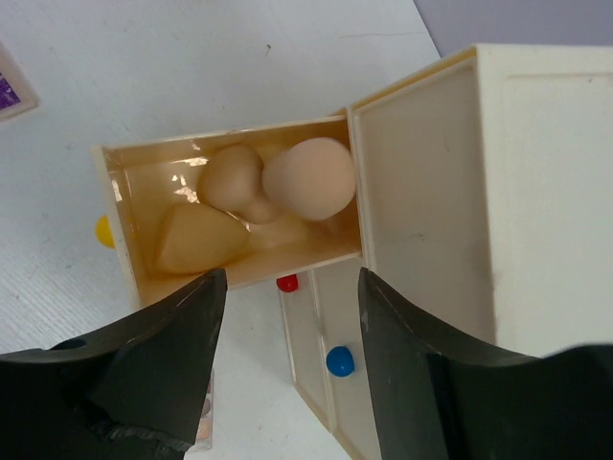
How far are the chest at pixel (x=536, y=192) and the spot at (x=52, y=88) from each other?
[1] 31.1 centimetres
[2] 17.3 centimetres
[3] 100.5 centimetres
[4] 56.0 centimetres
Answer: [1]
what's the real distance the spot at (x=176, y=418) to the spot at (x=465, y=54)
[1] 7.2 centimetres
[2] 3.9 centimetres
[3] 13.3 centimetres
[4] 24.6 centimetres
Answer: [3]
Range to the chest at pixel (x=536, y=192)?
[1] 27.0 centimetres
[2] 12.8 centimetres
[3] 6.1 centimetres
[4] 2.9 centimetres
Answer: [2]
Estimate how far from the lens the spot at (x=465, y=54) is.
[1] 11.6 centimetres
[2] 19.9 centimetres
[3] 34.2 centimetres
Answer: [1]
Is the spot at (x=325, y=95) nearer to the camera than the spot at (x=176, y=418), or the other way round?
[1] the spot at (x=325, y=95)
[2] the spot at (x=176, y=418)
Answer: [2]
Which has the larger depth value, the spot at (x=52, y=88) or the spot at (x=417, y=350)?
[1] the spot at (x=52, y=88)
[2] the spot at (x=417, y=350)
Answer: [1]
